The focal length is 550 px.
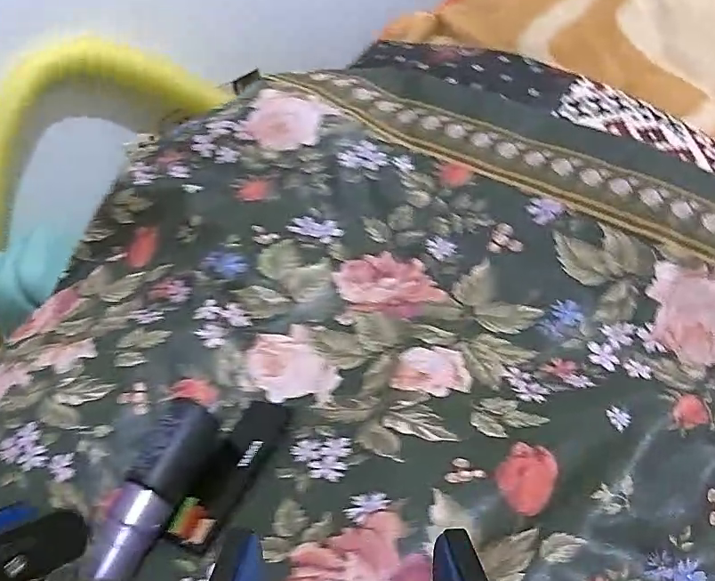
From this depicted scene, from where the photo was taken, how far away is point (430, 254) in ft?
1.000

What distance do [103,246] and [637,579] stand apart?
36.2cm

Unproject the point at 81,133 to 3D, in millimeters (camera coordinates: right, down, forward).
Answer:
(-457, -288, 829)

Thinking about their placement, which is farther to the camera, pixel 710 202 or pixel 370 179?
pixel 370 179

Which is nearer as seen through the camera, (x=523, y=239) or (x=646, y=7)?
(x=523, y=239)

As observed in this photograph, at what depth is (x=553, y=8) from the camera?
36.8 cm

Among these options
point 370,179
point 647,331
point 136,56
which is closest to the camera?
point 647,331

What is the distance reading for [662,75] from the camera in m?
0.326

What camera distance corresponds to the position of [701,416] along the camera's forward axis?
205 millimetres

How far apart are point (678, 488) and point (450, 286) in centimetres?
15.5

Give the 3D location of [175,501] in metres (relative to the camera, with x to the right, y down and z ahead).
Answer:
(-0.073, 0.081, 0.198)

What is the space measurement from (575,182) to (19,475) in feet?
1.073

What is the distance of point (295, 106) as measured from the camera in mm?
357

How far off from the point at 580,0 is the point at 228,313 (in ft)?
1.162

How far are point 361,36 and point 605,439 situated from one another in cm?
123.6

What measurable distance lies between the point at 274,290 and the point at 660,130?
249mm

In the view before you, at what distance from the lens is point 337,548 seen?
17.6cm

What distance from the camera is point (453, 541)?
103mm

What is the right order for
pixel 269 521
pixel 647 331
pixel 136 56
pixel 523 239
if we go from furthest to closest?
pixel 136 56
pixel 523 239
pixel 647 331
pixel 269 521

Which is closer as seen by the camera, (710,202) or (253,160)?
(710,202)

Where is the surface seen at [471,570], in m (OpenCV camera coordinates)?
(0.022, 0.051, 0.092)

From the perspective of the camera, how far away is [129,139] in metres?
0.909

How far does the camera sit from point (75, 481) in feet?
0.690
